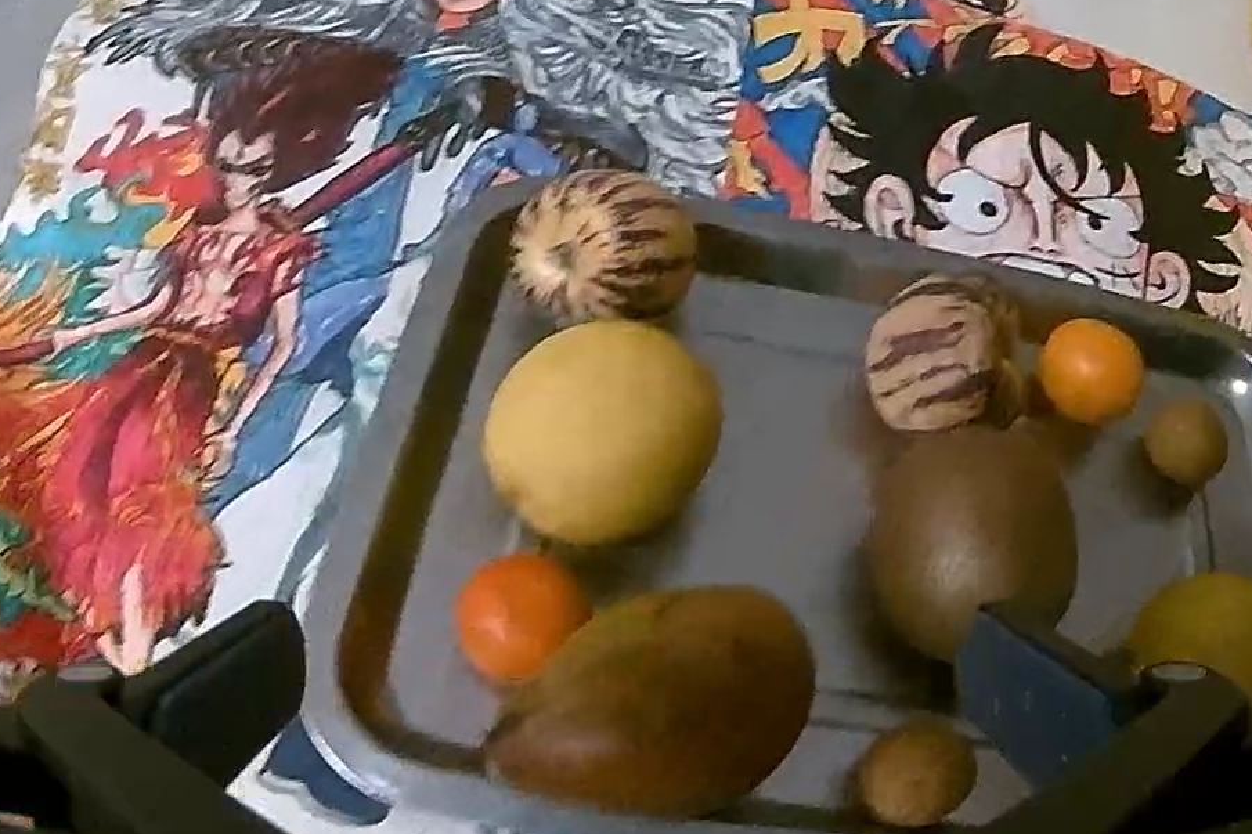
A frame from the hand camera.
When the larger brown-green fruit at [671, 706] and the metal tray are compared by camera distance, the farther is the metal tray.
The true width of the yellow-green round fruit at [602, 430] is 0.058 m.
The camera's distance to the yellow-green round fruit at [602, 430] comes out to 0.243 m.
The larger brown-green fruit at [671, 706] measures 0.065 m across.
